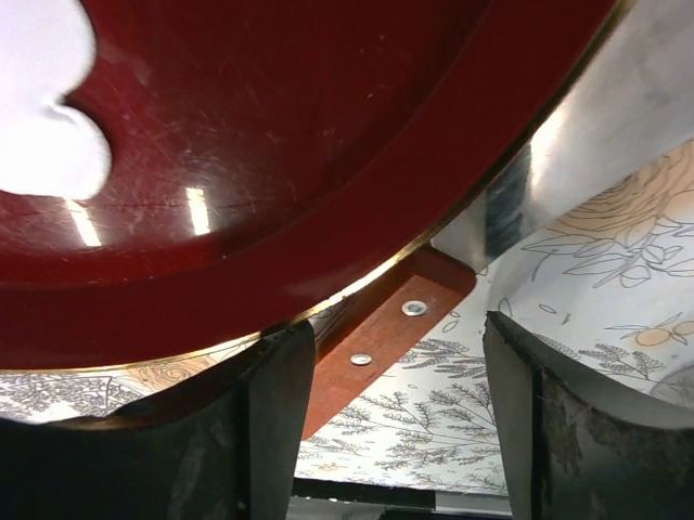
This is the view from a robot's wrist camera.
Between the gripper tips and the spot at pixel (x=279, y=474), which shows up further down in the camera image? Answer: the spot at pixel (x=279, y=474)
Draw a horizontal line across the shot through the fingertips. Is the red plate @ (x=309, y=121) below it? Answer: no
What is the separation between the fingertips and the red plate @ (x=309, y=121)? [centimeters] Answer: around 7.2 centimeters
